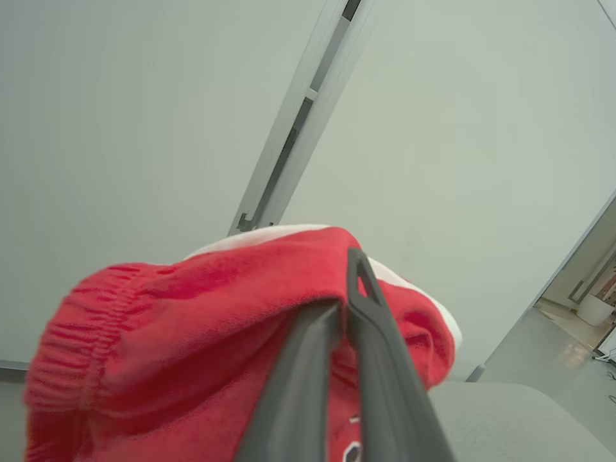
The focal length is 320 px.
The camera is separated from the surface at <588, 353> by 113.8 inches.
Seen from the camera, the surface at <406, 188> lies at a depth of 26.4 inches.
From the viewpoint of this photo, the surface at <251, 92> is 21.0 inches away.
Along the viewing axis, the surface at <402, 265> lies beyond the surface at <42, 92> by 11.7 inches.
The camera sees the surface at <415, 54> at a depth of 21.4 inches.
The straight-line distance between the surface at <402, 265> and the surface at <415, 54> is 18.0 inches.
